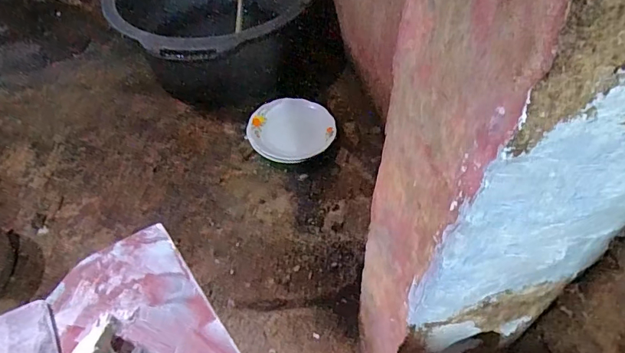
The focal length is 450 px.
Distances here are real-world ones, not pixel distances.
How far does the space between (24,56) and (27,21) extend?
0.082 m

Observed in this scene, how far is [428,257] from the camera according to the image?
1.278 ft

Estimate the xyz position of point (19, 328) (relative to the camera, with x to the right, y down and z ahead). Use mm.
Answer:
(-158, 82, 245)

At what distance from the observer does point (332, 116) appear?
1124 millimetres

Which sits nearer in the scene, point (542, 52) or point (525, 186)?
point (542, 52)

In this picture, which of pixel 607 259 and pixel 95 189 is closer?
pixel 607 259

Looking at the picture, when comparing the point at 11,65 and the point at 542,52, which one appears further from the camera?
the point at 11,65

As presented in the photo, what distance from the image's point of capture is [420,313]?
0.457 meters

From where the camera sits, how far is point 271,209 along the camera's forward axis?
100.3 centimetres

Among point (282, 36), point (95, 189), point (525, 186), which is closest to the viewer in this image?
point (525, 186)

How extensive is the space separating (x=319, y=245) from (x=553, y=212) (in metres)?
0.640

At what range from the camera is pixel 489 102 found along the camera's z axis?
25.1 cm

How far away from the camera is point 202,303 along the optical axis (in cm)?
25.9

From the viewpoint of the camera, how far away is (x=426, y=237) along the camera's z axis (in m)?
0.382

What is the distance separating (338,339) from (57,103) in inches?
35.62

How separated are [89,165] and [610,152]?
3.497 ft

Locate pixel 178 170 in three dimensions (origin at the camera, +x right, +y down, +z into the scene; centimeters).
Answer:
(-31.6, -1.4, 107.4)

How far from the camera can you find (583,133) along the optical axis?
246mm

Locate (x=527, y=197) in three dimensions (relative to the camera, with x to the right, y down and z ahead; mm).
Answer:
(141, 14, 297)

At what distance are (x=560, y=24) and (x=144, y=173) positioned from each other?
3.278ft

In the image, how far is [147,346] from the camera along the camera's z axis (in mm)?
241

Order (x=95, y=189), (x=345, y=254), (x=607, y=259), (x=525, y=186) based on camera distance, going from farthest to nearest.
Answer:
(x=95, y=189), (x=345, y=254), (x=607, y=259), (x=525, y=186)

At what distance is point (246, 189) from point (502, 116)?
0.835m
